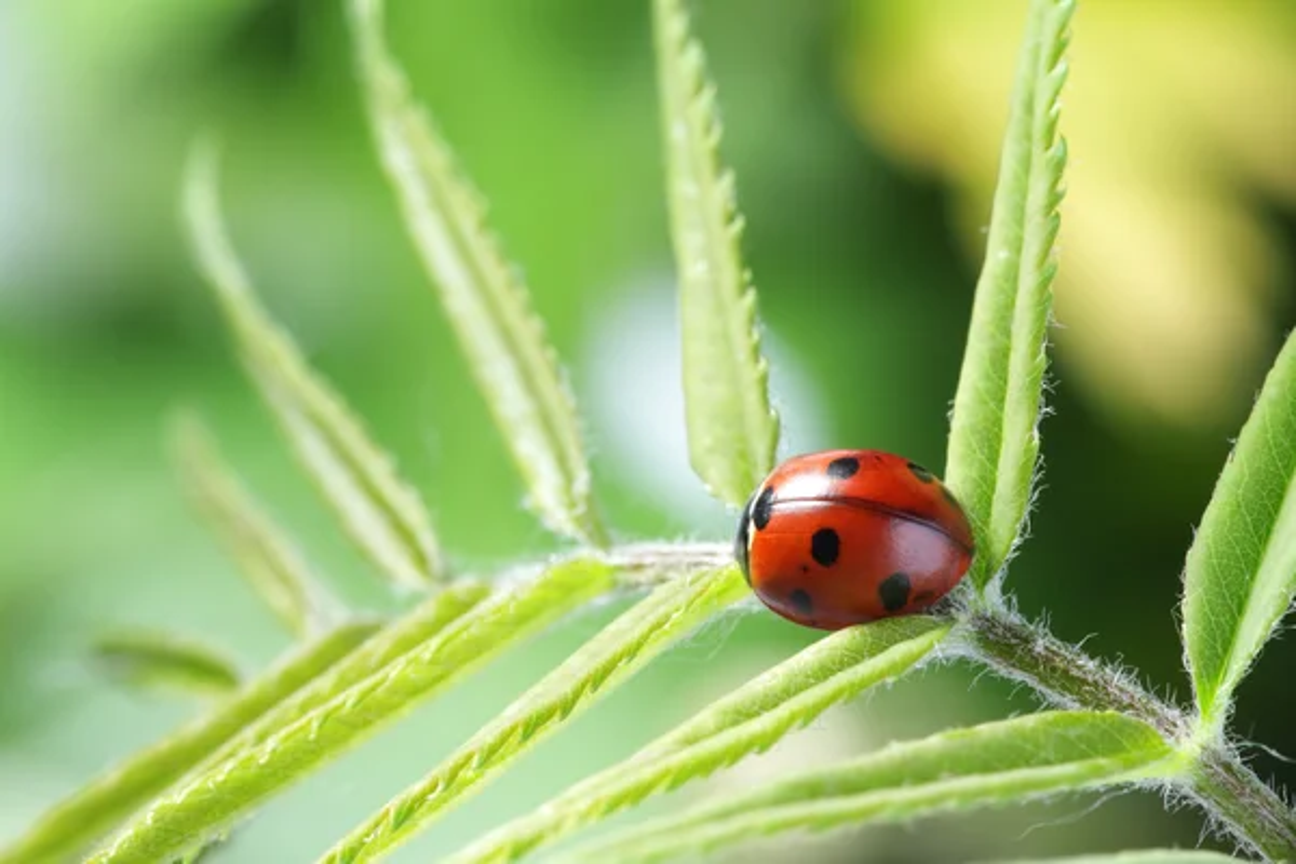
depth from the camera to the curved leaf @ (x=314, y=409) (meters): 0.079
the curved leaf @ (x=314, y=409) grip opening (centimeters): 0.2
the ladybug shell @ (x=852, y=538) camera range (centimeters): 6.8
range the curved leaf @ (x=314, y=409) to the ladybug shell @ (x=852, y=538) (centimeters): 2.0
